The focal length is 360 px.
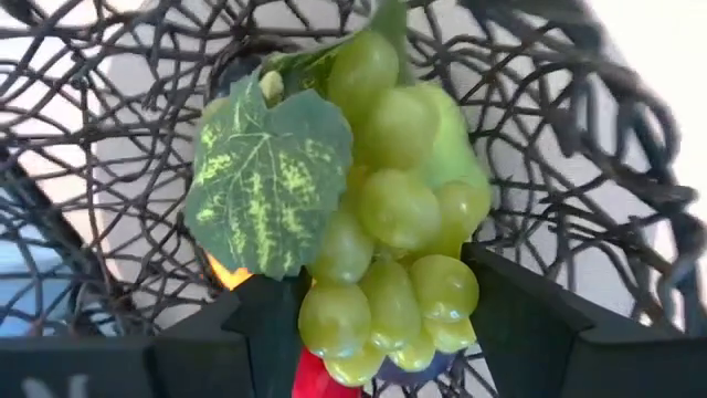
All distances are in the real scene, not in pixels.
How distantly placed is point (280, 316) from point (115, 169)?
22.5cm

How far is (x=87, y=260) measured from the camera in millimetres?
301

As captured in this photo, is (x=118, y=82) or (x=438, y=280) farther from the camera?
(x=118, y=82)

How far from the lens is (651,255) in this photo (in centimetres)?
10.8

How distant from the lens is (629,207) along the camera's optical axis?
0.623 ft

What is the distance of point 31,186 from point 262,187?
13.26 inches

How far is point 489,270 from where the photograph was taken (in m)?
0.084

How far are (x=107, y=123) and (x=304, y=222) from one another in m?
0.211

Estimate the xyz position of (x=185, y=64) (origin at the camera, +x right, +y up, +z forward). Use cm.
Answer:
(-9.1, 7.1, 19.3)

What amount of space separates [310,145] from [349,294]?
36 millimetres

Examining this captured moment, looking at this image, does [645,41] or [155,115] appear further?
[155,115]

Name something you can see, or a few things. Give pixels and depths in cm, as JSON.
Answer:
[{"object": "green grapes", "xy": [388, 210], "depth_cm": 8.4}]

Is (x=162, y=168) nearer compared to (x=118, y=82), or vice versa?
(x=118, y=82)

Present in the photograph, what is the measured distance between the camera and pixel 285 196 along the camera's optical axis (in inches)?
2.98

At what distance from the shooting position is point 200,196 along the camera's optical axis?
3.16 inches

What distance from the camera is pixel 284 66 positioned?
0.289ft

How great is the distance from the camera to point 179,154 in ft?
0.764

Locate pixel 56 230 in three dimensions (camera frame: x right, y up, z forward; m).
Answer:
(-0.253, -0.029, 0.303)
